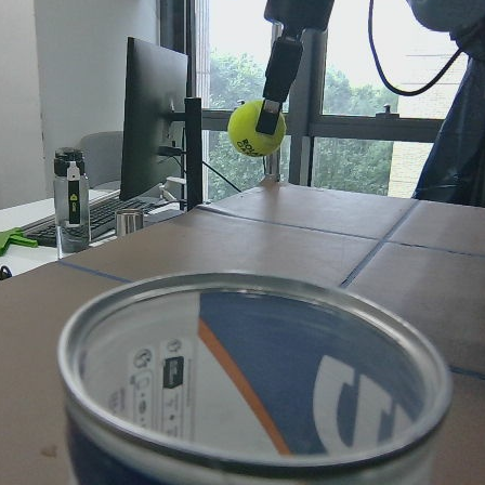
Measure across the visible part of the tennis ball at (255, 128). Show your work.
Physical span ≈ 6.2 cm
Edge pixels: (233, 113), (279, 146)
Span in the image = √((279 − 233)² + (146 − 113)²) = 57 px
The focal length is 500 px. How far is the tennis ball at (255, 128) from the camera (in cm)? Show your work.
Distance = focal length × physical span ÷ span in the image = 500 × 6.2 ÷ 57 = 54.4 cm
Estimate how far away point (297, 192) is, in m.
1.283
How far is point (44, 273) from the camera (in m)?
0.715
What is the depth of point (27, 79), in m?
2.251
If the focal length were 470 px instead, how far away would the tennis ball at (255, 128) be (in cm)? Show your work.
Distance = focal length × physical span ÷ span in the image = 470 × 6.2 ÷ 57 = 51.1 cm
